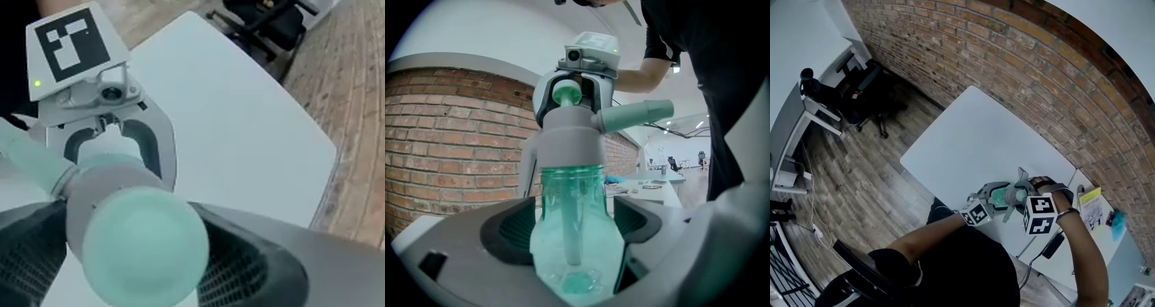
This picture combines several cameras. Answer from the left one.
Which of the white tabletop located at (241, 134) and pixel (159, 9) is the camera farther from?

Pixel (159, 9)

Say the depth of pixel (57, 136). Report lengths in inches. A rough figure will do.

6 inches

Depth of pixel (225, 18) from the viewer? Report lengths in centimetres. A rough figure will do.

150 centimetres

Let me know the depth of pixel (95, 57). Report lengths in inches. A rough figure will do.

6 inches

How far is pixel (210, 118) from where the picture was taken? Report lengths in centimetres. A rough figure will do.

46 centimetres

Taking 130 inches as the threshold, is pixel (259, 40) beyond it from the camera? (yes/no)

No

